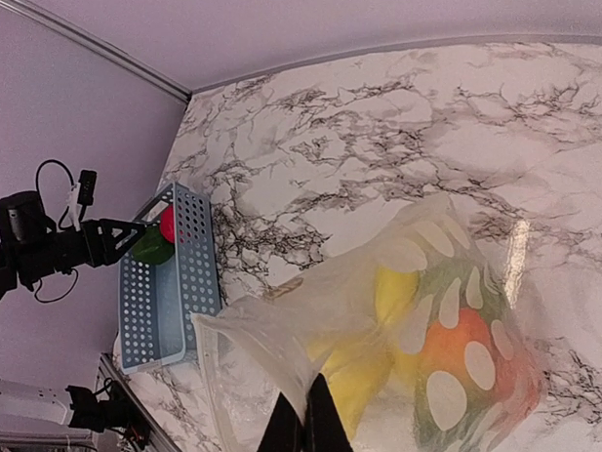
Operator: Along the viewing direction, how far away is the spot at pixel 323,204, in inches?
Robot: 16.9 inches
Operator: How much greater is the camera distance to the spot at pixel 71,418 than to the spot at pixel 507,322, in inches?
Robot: 8.5 inches
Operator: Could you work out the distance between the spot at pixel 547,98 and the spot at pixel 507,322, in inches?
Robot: 9.4 inches
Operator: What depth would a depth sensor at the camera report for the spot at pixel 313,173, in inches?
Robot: 17.9 inches
